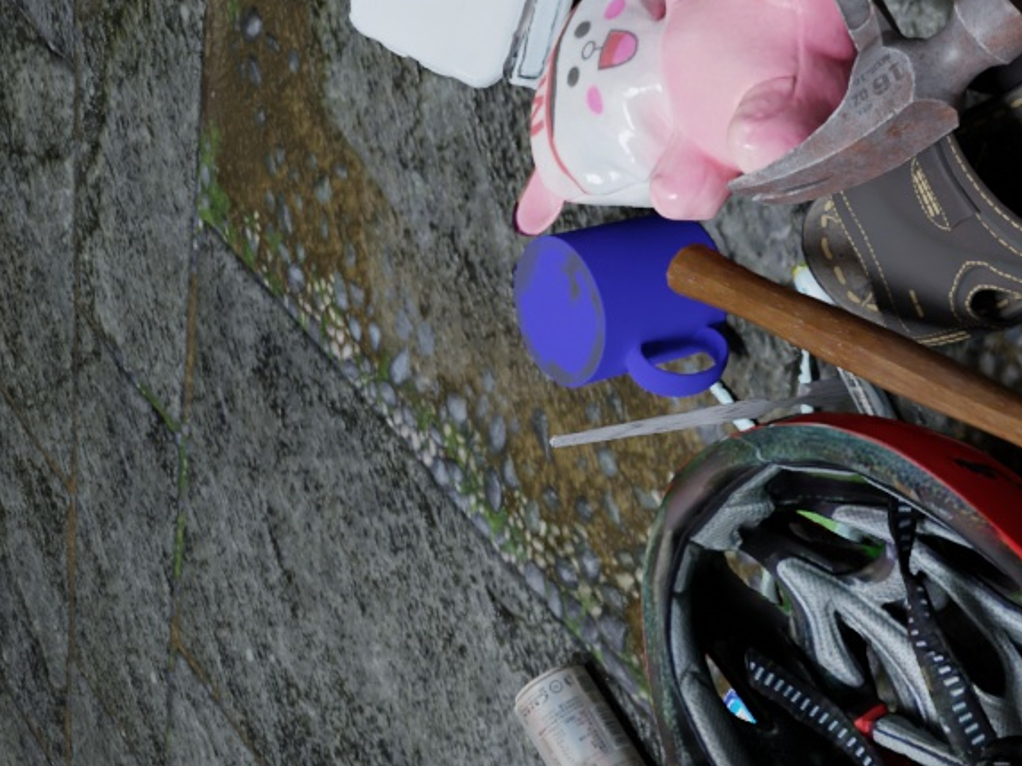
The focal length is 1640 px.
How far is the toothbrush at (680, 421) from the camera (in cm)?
76.3
